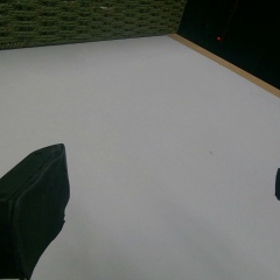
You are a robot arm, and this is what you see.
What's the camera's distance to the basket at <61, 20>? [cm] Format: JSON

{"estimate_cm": 33.1}

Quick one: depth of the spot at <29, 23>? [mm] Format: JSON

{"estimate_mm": 307}

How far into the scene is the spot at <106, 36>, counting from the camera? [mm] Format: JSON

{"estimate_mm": 398}

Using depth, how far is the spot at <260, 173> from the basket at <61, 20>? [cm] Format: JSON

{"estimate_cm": 30.2}

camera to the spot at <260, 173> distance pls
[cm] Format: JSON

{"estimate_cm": 24.4}

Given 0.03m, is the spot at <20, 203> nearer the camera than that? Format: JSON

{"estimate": false}

